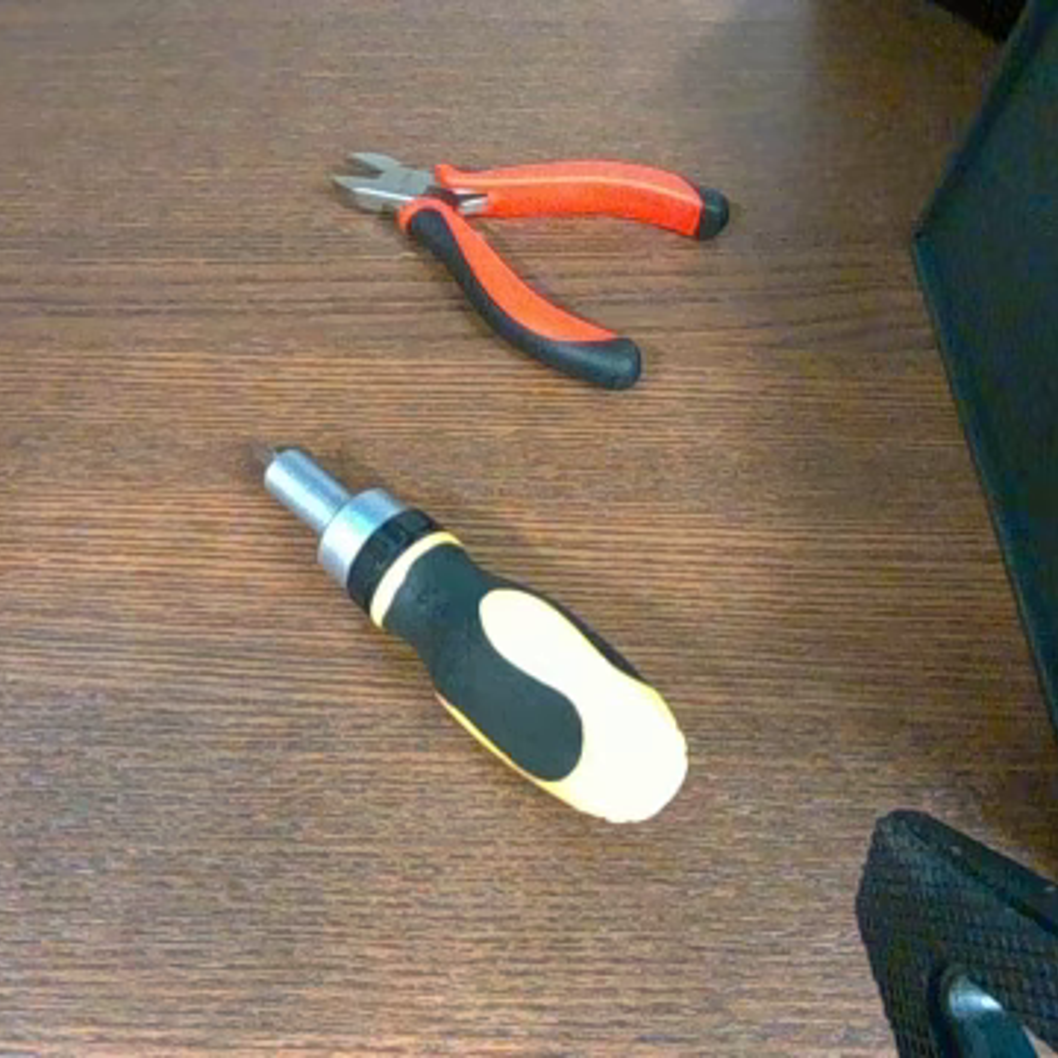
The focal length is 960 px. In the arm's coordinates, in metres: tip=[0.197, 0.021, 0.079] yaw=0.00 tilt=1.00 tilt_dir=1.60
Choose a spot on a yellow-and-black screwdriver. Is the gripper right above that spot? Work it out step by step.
Yellow-and-black screwdriver: at (545, 692)
Where the gripper would land: (431, 979)
Error right in the picture ≈ 0.021 m
Error up in the picture ≈ 0.044 m
Picture right, in the arm's axes = (cos(yaw), sin(yaw)) = (cos(0.00), sin(0.00)) = (1.000, 0.000)
Picture up, in the arm's axes = (-sin(yaw), cos(yaw)) = (0.000, 1.000)
Move = error right · picture right + error up · picture up = 0.021 · (1.000, 0.000) + 0.044 · (0.000, 1.000) = (0.021, 0.044) m
Goal = tip + move = (0.197, 0.021) + (0.021, 0.044) = (0.218, 0.065) m
Distance to move = √(0.021² + 0.044²) = 0.049 m
Lined up (within 0.02 m)? 0.049 ≥ 0.02, so no
